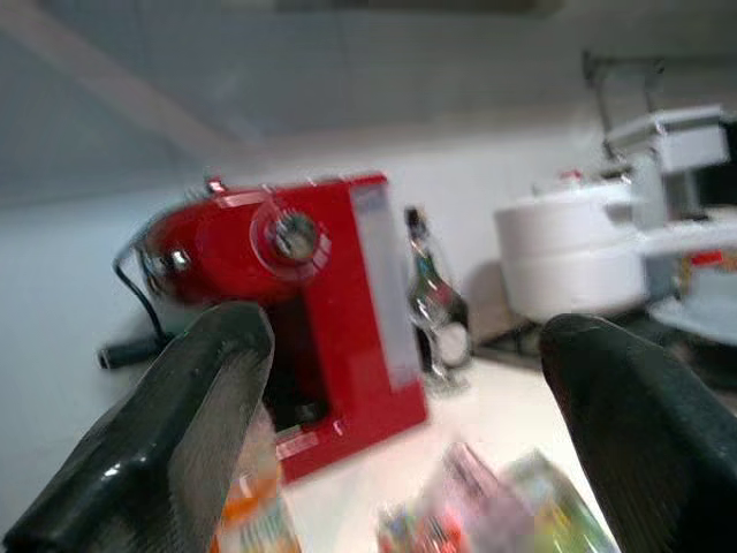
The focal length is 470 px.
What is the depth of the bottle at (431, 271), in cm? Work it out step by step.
Real size: about 22.1 cm
Opposite edges: (421, 212), (450, 368)
Size in pixels = sqrt((450 - 421)^2 + (368 - 212)^2) = 159 px
Depth = focal length * real size / size in pixels = 470 * 22.1 / 159 = 65.3 cm
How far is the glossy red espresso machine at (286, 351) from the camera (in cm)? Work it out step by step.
Real size: about 26.9 cm
Opposite edges: (258, 189), (308, 471)
Size in pixels = sqrt((308 - 258)^2 + (471 - 189)^2) = 286 px
Depth = focal length * real size / size in pixels = 470 * 26.9 / 286 = 44.2 cm
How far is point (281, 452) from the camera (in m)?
0.44
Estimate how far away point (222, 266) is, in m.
0.41
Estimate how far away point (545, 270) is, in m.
0.62
